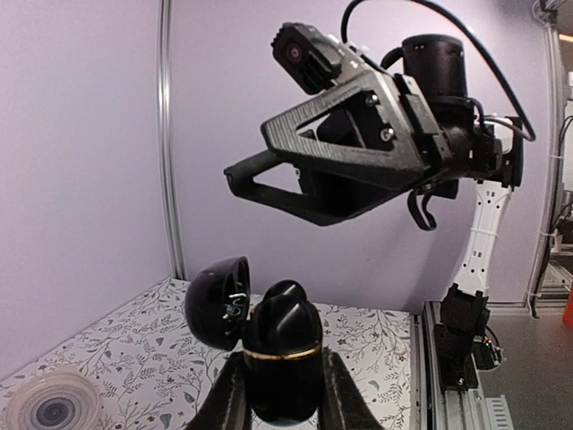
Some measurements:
please estimate depth for the surface at column 104, row 380
Answer: 438 mm.
Check if the surface at column 188, row 260 is closer to camera than the surface at column 72, row 50. (yes/no)
Answer: No.
Give me the range from the camera to the surface at column 271, row 252.
Answer: 811 mm.
How far is the surface at column 422, row 289 from the surface at column 271, row 252?
Answer: 405 mm.
Check whether the distance from the camera to the surface at column 476, row 244 exceeds 200 mm. (yes/no)
Answer: Yes.
